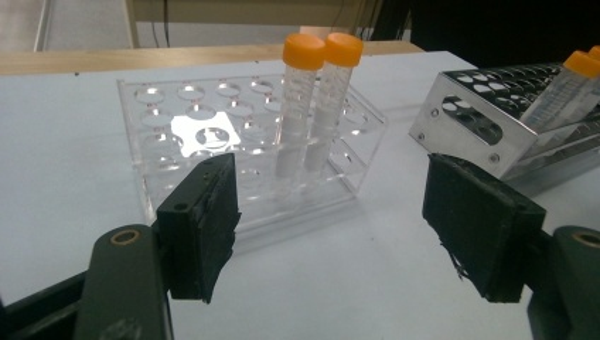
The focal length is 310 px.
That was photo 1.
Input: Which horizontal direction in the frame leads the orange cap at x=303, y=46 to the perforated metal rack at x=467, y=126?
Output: Right
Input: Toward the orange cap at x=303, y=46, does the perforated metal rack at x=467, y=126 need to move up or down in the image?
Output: Up
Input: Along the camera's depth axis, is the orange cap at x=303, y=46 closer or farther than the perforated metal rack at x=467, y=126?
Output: Closer
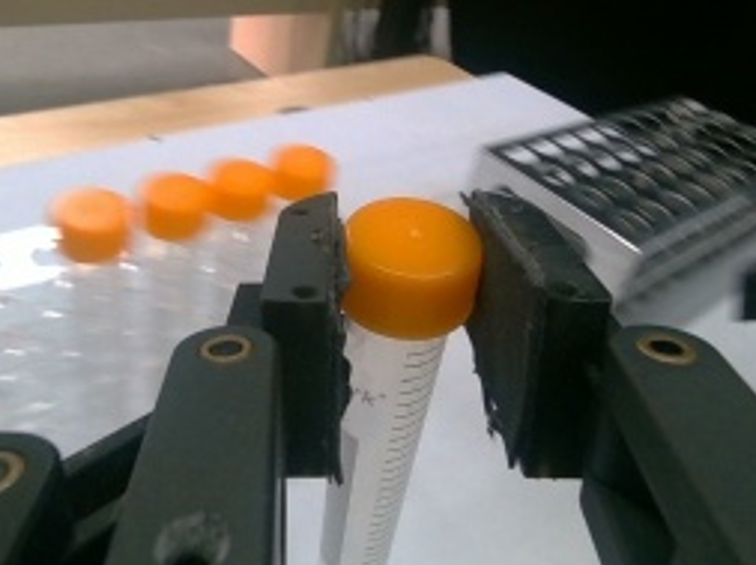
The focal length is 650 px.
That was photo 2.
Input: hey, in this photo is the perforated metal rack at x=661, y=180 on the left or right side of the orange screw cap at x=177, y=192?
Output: Right
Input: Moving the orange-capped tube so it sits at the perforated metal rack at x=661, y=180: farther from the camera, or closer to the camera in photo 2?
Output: Farther
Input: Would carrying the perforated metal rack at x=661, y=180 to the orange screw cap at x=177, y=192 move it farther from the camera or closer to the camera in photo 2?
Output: Closer
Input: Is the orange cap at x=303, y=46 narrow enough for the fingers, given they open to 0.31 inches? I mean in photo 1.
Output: No
